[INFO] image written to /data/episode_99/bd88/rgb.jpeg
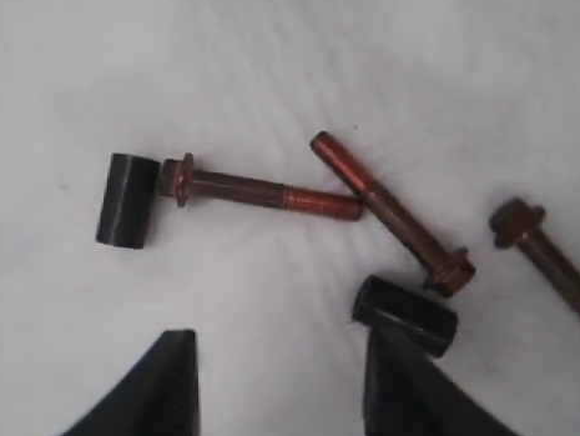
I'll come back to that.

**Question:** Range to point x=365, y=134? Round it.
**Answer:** roughly 23 cm

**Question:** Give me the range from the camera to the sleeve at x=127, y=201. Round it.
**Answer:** roughly 22 cm

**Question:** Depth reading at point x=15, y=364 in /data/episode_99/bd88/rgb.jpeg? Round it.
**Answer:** roughly 23 cm

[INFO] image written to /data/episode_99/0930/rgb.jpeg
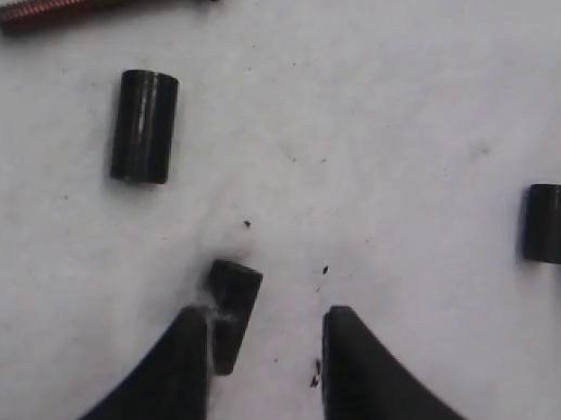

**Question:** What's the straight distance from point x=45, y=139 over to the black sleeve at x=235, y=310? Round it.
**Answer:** roughly 8 cm

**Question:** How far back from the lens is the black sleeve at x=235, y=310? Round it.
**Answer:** roughly 18 cm

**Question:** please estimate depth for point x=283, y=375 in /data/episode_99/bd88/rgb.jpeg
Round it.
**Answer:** roughly 23 cm

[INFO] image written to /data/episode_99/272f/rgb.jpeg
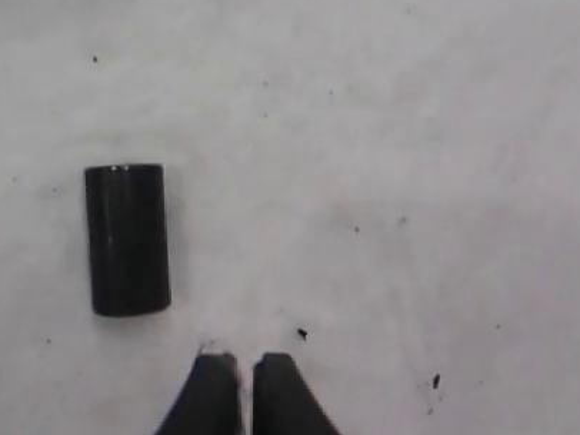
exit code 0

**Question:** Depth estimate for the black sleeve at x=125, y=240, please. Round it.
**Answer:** roughly 16 cm

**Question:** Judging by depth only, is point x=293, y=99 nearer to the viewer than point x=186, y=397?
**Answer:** no

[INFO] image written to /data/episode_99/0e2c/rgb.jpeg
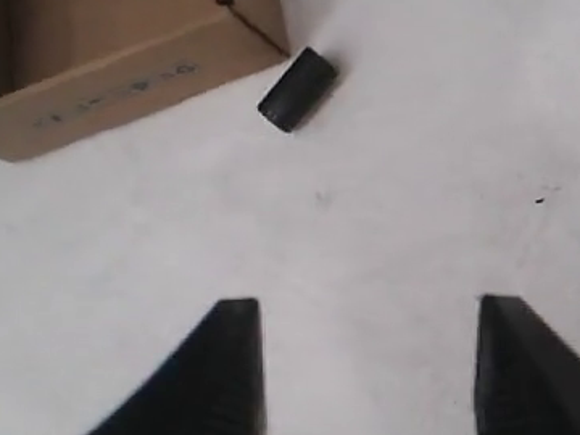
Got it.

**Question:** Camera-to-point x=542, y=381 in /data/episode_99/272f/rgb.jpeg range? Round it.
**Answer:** roughly 19 cm

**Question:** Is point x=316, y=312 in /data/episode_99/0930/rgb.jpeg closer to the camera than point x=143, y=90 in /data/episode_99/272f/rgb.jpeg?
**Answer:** yes

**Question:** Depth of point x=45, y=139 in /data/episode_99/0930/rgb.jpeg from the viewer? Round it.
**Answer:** roughly 16 cm

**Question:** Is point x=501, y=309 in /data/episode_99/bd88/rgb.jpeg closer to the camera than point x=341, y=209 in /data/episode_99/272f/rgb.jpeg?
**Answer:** no

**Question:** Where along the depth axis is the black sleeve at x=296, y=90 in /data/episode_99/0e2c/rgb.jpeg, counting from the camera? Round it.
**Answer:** roughly 31 cm

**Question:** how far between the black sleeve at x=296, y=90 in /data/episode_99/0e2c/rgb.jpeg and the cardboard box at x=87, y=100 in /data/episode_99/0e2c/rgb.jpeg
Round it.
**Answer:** roughly 9 cm

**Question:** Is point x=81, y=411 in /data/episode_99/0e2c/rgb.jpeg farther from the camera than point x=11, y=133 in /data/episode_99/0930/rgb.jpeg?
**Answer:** yes

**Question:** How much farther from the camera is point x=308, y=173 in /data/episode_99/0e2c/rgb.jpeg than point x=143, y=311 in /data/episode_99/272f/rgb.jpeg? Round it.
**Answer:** 16 cm

